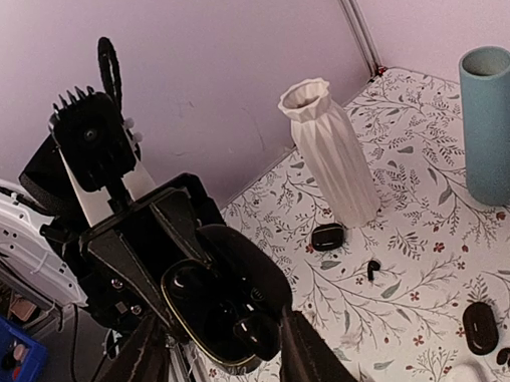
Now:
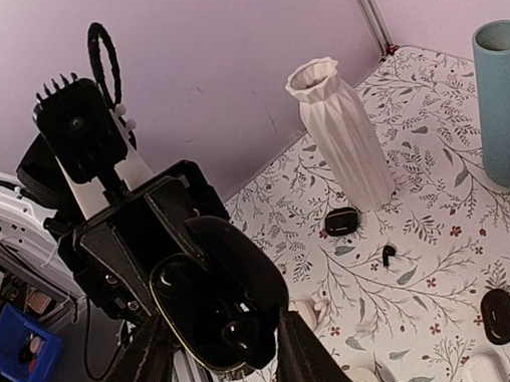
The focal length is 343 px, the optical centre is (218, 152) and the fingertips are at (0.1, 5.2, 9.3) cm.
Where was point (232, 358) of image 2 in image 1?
[241, 352]
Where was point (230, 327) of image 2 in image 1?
[240, 324]
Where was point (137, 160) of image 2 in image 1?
[141, 172]
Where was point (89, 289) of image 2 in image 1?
[92, 294]
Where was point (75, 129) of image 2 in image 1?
[89, 140]
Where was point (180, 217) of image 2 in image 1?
[186, 226]
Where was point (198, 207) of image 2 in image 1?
[200, 217]
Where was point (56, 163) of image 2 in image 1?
[64, 172]
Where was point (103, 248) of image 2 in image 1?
[112, 253]
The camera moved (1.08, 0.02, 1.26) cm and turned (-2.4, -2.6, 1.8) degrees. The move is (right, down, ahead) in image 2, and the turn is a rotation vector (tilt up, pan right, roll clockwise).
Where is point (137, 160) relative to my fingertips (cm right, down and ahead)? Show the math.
In image 1: (141, 172)
Lens distortion: small
Corrected for the turn = (141, 172) rotated by (2.4, 2.6, -1.8) degrees = (158, 160)
Parallax in x = 158 − 137 = 21 px
Pixels from centre = 158 − 218 = -60 px
Depth = (focal length × move right − pixels from centre × move ahead) ÷ parallax = (343 × 1.08 − (-60) × 1.26) ÷ 21 = (370.44 − (-75.6)) ÷ 21 = 446.04 ÷ 21 = 21.2 cm
Right of the camera = (x − centre x) × depth ÷ focal length = (137 − 218) × 21.2 ÷ 343 = -5.0 cm
Down from the camera = (y − centre y) × depth ÷ focal length = (160 − 152) × 21.2 ÷ 343 = 0.5 cm
Offset = (right, down, depth) − fingertips = (-5.0, 0.5, 21.2) − (0.1, 5.2, 9.3) = (-5.1, -4.7, 11.9) cm
Would the fingertips close on that exact spot? no
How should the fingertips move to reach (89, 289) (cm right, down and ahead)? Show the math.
In image 1: (92, 294)
Lens distortion: noticeable, but triangulation still works here
Corrected for the turn = (92, 294) rotated by (2.4, 2.6, -1.8) degrees = (115, 279)
Parallax in x = 115 − 89 = 26 px
Pixels from centre = 115 − 218 = -103 px
Depth = (focal length × move right − pixels from centre × move ahead) ÷ parallax = (343 × 1.08 − (-103) × 1.26) ÷ 26 = (370.44 − (-129.78)) ÷ 26 = 500.22 ÷ 26 = 19.2 cm
Right of the camera ≈ -8.0 cm
Down from the camera ≈ 8.6 cm
Offset = (right, down, depth) − fingertips = (-8.0, 8.6, 19.2) − (0.1, 5.2, 9.3) = (-8.1, 3.4, 9.9) cm
Would the fingertips close on that exact spot? no
